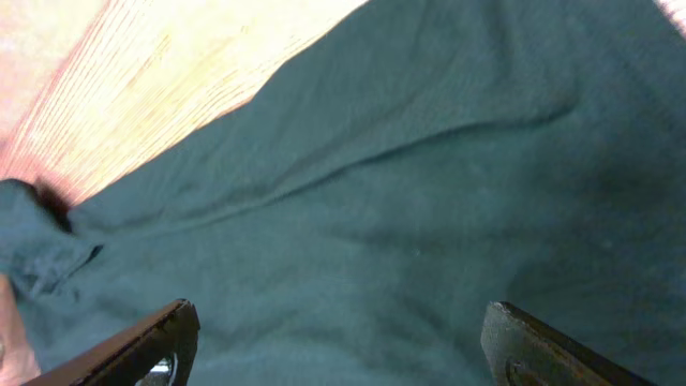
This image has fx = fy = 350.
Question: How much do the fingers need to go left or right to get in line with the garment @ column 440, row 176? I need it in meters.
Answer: Maybe 0.048 meters right.

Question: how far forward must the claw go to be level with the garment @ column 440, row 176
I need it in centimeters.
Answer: Estimated 8.5 centimeters.

